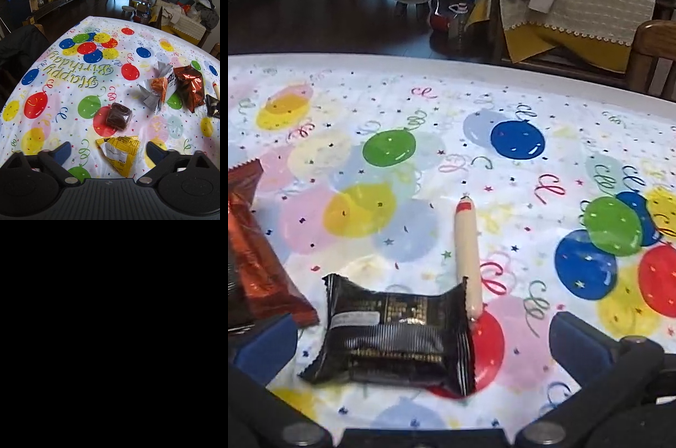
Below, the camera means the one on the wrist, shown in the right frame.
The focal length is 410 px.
Is the thin cream sausage stick at pixel (468, 252) nearer to the camera than the black crinkled foil wrapper at pixel (396, 330), or the other way round? Reply in plain English. When the black crinkled foil wrapper at pixel (396, 330) and the thin cream sausage stick at pixel (468, 252) are compared by distance to the camera, the closer is the black crinkled foil wrapper.
Depth of the spot at (423, 201) from the viewer? In millimeters, please. Reply in plain English. The camera sees the spot at (423, 201) at a depth of 258 mm.
Looking at this photo, is the spot at (340, 39) farther from the camera than the spot at (339, 264)? Yes.
